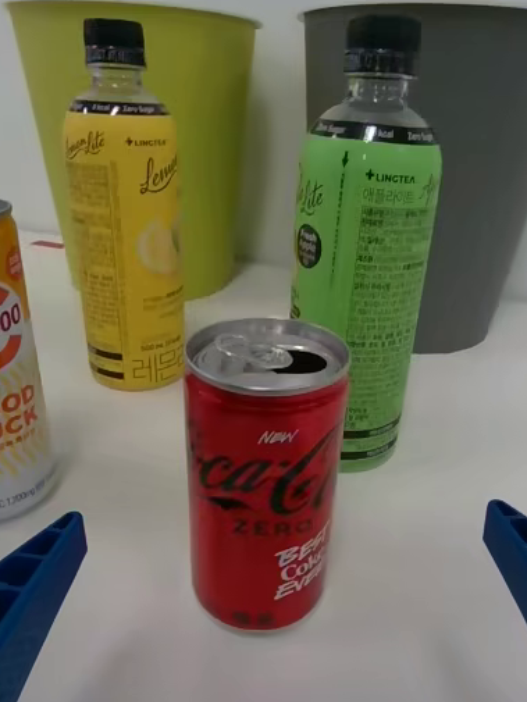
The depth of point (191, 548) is 19.6cm.
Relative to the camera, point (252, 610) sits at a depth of 18.7cm.
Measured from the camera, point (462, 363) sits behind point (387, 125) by 19.0cm.
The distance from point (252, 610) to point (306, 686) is 3.0cm.
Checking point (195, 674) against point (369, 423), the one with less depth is point (195, 674).
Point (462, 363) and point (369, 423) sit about 17.2cm from each other.
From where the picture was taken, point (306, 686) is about 17.9cm away.
